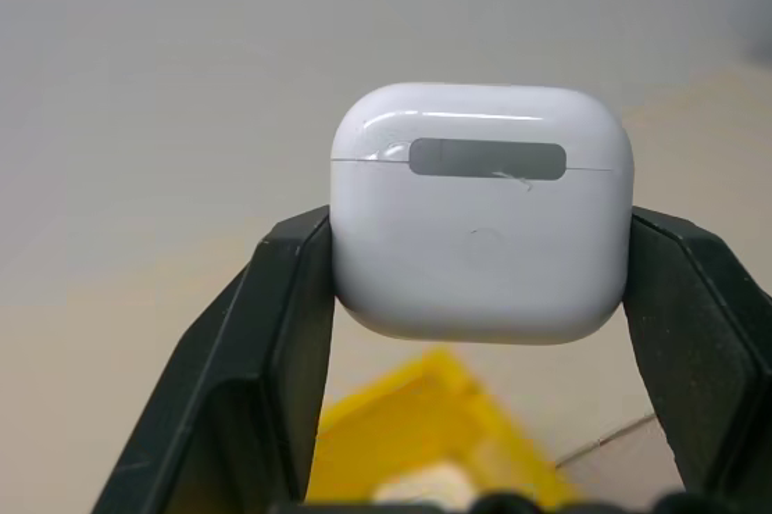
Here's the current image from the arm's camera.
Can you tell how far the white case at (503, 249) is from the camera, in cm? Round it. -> Approximately 9 centimetres
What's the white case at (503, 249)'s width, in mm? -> Approximately 49 millimetres
